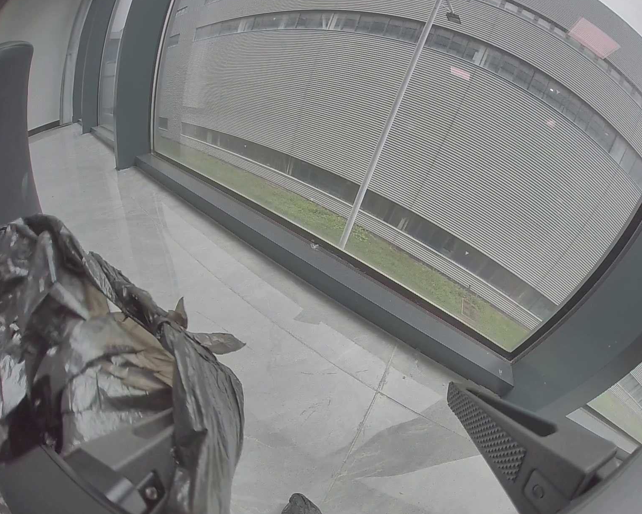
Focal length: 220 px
How far does point (384, 127) lie from the point of view of this shot?

Around 34.1 centimeters

Camera distance of point (446, 258)?

Around 36.5 centimeters

How much distance separates the camera from point (357, 109)?

Around 35.1 centimeters

In this picture, how far from the camera is point (416, 385)?

Around 30.6 centimeters

Is it point (482, 203) or point (250, 403) that's farther from the camera?

Point (482, 203)

distance from point (446, 258) to point (416, 385)?

Around 23.2 centimeters

depth of point (334, 250)

Around 47.0 centimeters

Please estimate how far point (482, 203) lies from point (357, 109).

Around 27.0 centimeters

